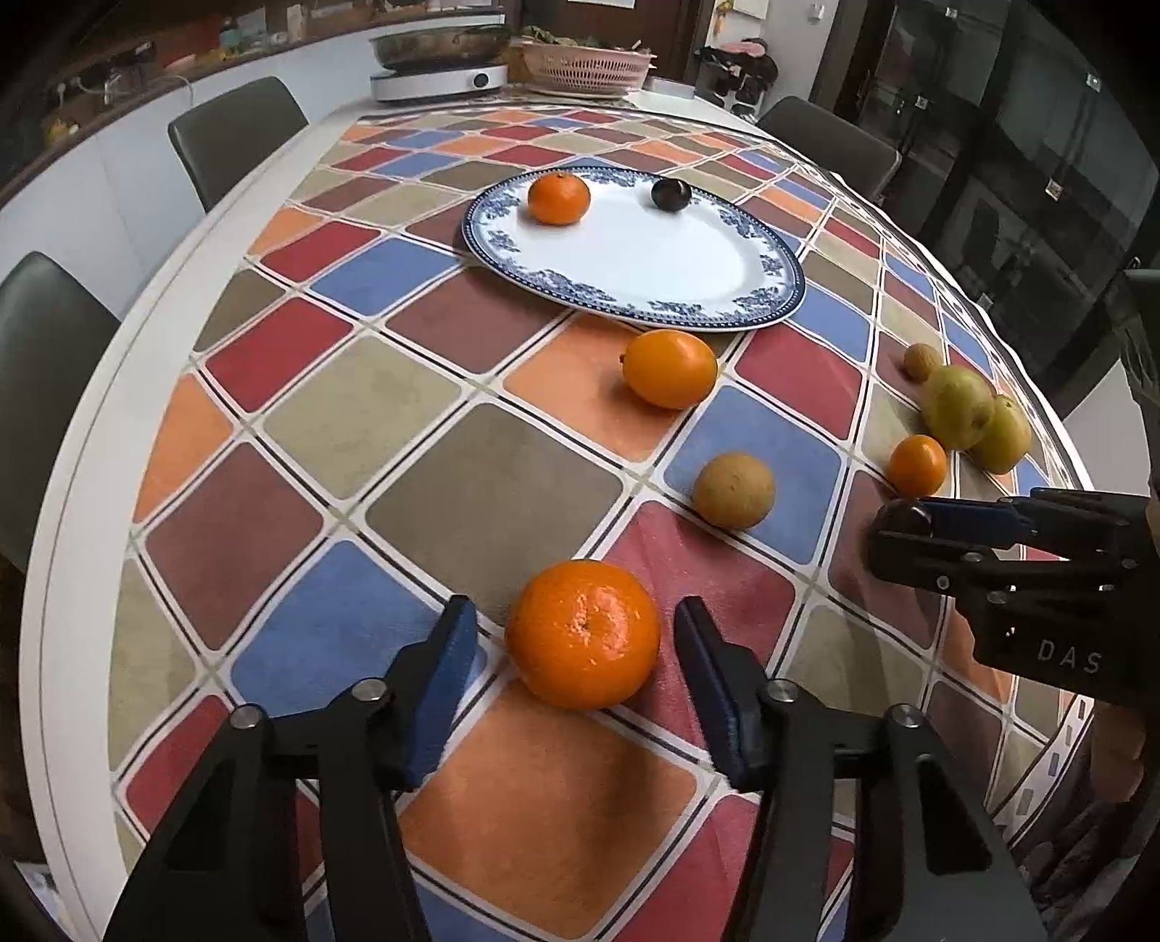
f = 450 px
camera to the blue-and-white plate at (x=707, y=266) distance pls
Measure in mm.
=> 245
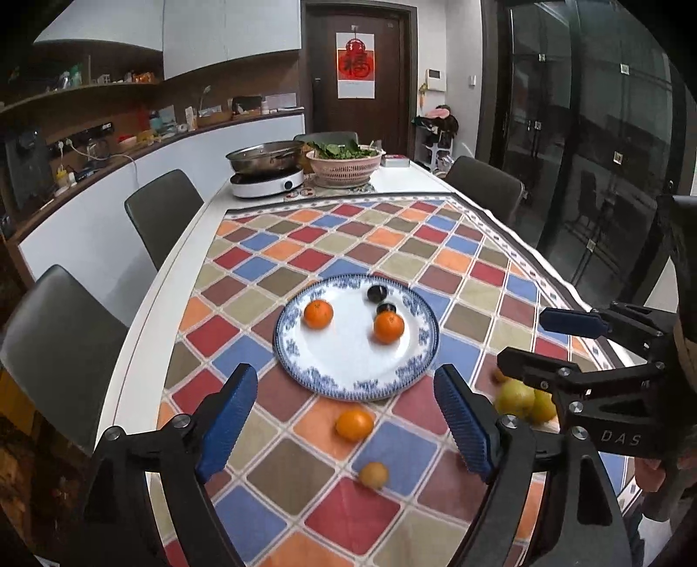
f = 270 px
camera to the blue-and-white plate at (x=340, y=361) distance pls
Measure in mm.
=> 327
